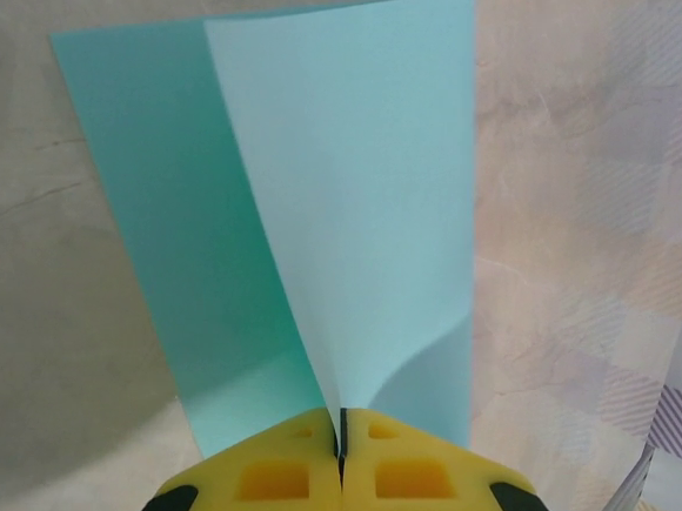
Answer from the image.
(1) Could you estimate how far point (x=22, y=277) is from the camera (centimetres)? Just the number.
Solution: 7.0
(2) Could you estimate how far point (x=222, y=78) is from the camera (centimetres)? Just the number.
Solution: 8.3
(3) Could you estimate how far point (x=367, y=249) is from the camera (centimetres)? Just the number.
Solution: 12.1
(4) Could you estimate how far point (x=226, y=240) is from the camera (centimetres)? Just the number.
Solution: 9.2
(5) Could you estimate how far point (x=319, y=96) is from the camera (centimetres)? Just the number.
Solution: 9.8
